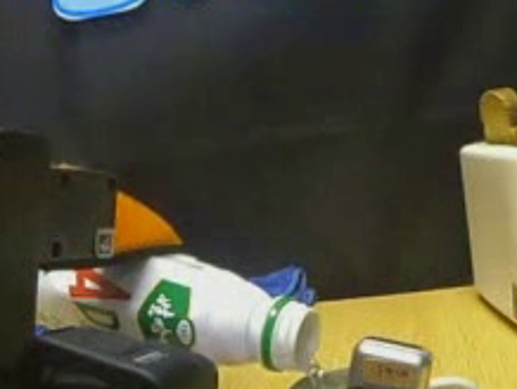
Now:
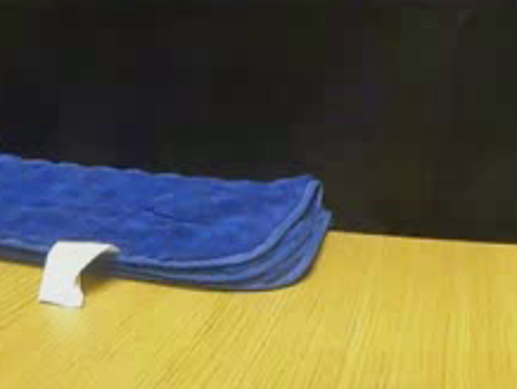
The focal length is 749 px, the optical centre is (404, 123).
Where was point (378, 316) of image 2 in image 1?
[355, 339]
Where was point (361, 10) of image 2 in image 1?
[306, 142]
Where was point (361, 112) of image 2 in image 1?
[322, 212]
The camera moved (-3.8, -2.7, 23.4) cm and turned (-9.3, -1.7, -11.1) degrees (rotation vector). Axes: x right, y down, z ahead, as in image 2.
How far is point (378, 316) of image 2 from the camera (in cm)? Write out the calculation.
In image 1: (355, 339)
Lens distortion: too large to triangulate
Estimated depth ≈ 41.9 cm
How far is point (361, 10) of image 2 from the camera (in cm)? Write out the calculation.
In image 1: (306, 142)
Lens distortion: too large to triangulate
Estimated depth ≈ 54.2 cm
